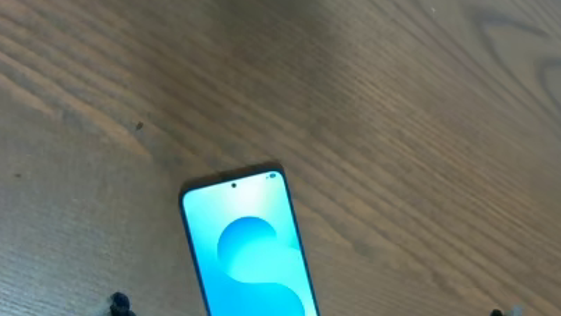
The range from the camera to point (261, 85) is thirty-three centimetres.
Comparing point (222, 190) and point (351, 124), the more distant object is point (351, 124).
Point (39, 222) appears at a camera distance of twenty-seven centimetres.
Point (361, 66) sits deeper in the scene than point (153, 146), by six centimetres.
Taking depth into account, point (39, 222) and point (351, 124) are twenty-two centimetres apart.
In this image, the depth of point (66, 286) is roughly twenty-seven centimetres.
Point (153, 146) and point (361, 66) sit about seventeen centimetres from each other.
